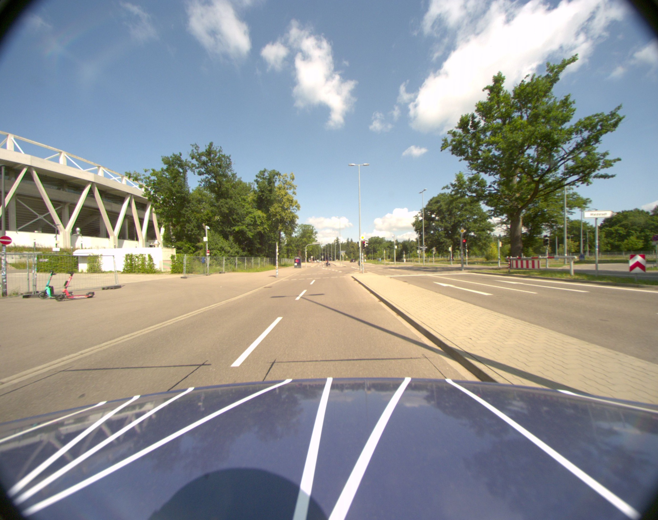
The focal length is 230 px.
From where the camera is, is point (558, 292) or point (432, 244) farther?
point (432, 244)

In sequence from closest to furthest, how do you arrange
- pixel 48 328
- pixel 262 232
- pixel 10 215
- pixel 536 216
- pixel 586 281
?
pixel 48 328 → pixel 586 281 → pixel 536 216 → pixel 262 232 → pixel 10 215

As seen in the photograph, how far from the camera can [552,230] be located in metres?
36.6

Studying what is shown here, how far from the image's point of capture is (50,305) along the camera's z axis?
31.1ft

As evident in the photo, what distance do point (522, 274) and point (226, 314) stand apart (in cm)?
1793

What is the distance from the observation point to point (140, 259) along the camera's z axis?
89.3ft

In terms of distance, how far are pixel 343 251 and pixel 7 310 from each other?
4654 cm

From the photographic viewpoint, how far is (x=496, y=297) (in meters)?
8.86

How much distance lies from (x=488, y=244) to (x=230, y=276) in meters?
65.4

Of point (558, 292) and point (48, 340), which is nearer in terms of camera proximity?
point (48, 340)

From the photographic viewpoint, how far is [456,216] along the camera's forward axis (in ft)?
203

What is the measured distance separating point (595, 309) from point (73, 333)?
1393cm

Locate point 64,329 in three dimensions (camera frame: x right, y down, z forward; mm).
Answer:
(-7063, 1767, 6132)

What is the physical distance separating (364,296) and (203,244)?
29818mm

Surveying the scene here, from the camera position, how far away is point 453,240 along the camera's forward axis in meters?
65.9

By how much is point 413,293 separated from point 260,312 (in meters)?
6.19

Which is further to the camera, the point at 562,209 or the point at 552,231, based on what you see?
the point at 552,231

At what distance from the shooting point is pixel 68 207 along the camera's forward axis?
190 feet

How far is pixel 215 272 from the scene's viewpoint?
2796 cm

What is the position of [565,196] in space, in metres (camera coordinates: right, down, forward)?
(29.44, -8.20, 28.88)

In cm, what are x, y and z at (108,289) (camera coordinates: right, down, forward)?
(-1281, 155, 1331)

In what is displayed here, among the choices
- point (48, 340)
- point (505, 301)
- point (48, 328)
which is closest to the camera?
point (48, 340)

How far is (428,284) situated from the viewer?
44.7ft
